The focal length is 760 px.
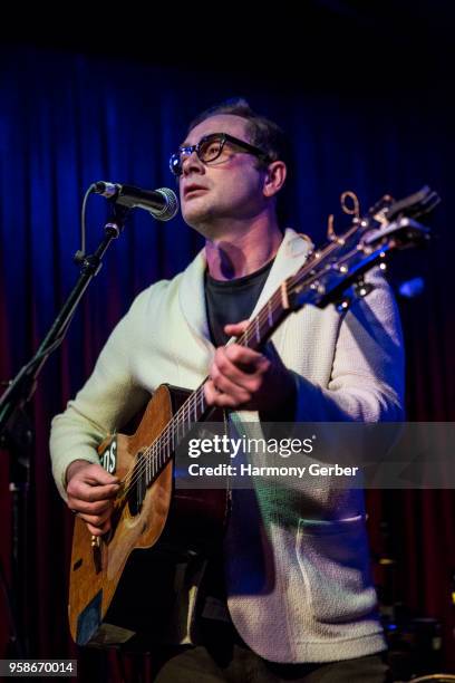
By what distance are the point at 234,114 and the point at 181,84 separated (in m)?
2.09

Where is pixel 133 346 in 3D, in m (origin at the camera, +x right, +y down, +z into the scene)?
(-0.32, 0.02, 2.56)

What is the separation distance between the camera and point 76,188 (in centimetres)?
435

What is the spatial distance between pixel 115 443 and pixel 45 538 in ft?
5.75

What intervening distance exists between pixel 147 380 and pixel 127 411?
24cm

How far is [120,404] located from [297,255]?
0.86 metres

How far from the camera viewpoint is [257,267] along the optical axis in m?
2.43

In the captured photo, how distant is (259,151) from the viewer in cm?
255

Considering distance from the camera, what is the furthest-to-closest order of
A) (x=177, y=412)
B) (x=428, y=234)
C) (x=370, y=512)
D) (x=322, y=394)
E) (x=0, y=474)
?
(x=370, y=512), (x=0, y=474), (x=177, y=412), (x=322, y=394), (x=428, y=234)

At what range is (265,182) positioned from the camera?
256cm

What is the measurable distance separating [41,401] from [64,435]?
150 centimetres

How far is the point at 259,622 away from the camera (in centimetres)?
187

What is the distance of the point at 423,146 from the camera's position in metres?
4.95

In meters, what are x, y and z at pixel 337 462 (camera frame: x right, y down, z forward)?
(0.24, 0.27, 1.68)

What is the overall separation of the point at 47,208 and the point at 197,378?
7.78ft

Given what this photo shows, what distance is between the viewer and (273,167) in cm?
258

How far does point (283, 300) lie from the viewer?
156 centimetres

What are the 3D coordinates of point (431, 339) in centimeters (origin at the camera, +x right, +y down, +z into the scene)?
(132, -1, 493)

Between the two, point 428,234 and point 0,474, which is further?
point 0,474

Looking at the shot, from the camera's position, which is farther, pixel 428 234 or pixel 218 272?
pixel 218 272

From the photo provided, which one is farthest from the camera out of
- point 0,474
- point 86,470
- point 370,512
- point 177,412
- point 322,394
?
point 370,512

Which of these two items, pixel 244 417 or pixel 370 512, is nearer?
pixel 244 417

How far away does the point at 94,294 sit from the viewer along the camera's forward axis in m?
4.29
